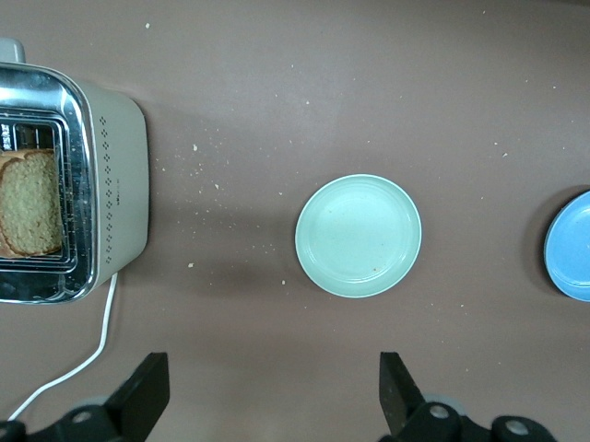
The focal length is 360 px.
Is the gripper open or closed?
Open
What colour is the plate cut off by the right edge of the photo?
Blue
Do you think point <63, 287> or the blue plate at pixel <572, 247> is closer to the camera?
point <63, 287>
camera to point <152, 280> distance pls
57.2 cm
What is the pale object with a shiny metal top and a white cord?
A toaster
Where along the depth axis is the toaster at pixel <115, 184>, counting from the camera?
41.3 cm
